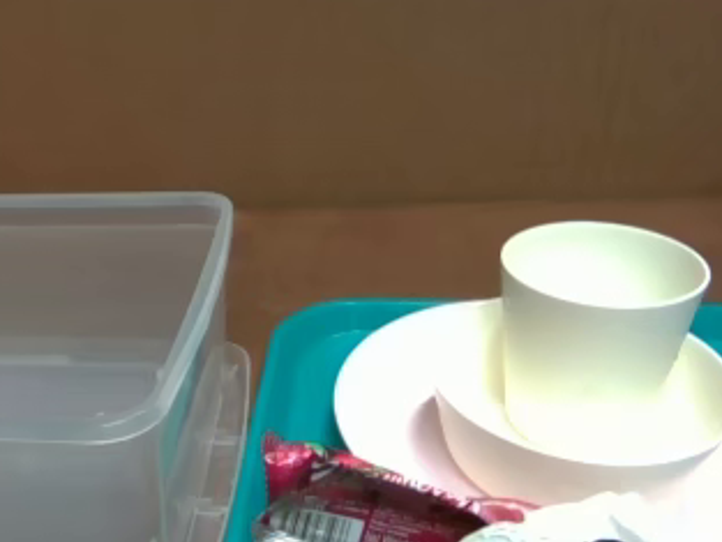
Pick the nearer of the spot at pixel <61, 74> and the spot at pixel <162, 328>.

the spot at pixel <162, 328>

Could you estimate how far the spot at pixel <683, 349> is from the camera? Roughly is fine. Spell it out.

thirty-four centimetres

How far does the camera sit from the spot at pixel <370, 5>? Roughly is fine. Spell it out.

fifty-four centimetres

What's the depth of the spot at pixel <464, 49> in this frame? Roughly is fine. Spell it out.

fifty-six centimetres

